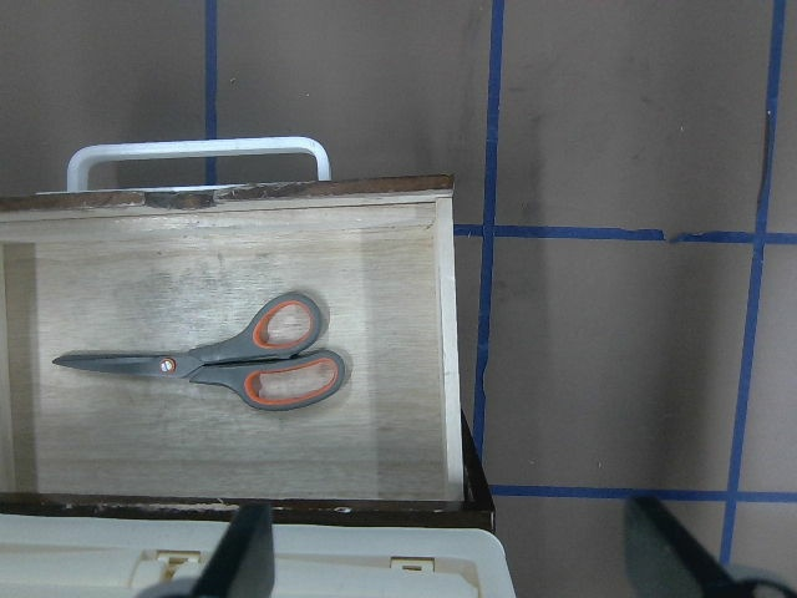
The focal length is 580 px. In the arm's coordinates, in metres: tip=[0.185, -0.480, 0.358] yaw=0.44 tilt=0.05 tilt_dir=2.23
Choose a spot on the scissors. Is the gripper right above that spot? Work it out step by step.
Scissors: pixel (258, 364)
Where the gripper would land: (423, 361)
Error right in the picture: about -0.114 m
Error up in the picture: about 0.002 m
Picture right, in the arm's axes = (cos(yaw), sin(yaw)) = (cos(0.44), sin(0.44)) = (0.905, 0.426)
Picture up, in the arm's axes = (-sin(yaw), cos(yaw)) = (-0.426, 0.905)
Move = error right * picture right + error up * picture up = -0.114 * (0.905, 0.426) + 0.002 * (-0.426, 0.905) = (-0.104, -0.047) m
Goal = tip + move = (0.185, -0.480) + (-0.104, -0.047) = (0.081, -0.527) m
Distance to move = sqrt((-0.104)^2 + (-0.047)^2) = 0.114 m
Lined up (within 0.02 m)? 0.114 >= 0.02, so no
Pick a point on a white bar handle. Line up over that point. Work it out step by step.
White bar handle: pixel (95, 155)
Where the gripper would land: (423, 361)
Error right in the picture: about -0.208 m
Error up in the picture: about 0.142 m
Picture right, in the arm's axes = (cos(yaw), sin(yaw)) = (cos(0.44), sin(0.44)) = (0.905, 0.426)
Picture up, in the arm's axes = (-sin(yaw), cos(yaw)) = (-0.426, 0.905)
Move = error right * picture right + error up * picture up = -0.208 * (0.905, 0.426) + 0.142 * (-0.426, 0.905) = (-0.249, 0.040) m
Goal = tip + move = (0.185, -0.480) + (-0.249, 0.040) = (-0.064, -0.440) m
Distance to move = sqrt((-0.249)^2 + 0.040^2) = 0.252 m
Lined up to begin with (within 0.02 m)? 0.252 >= 0.02, so no
